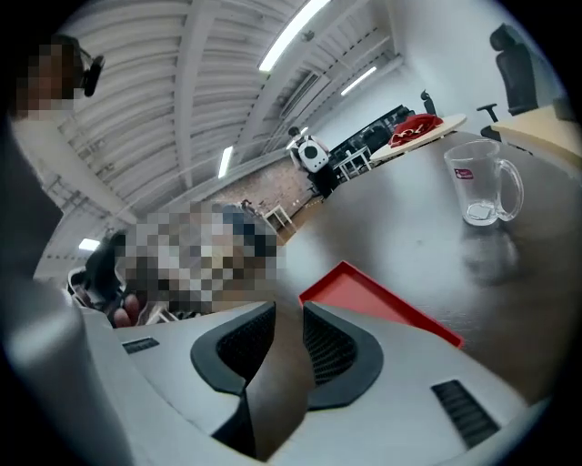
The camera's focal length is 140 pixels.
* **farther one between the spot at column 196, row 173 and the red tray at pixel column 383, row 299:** spot at column 196, row 173
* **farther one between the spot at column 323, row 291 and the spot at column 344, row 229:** spot at column 344, row 229
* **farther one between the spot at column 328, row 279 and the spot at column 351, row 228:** spot at column 351, row 228
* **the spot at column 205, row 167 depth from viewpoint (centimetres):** 338
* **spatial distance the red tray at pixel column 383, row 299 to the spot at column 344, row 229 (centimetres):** 27
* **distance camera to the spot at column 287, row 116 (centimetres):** 327
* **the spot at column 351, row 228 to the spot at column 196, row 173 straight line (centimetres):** 441
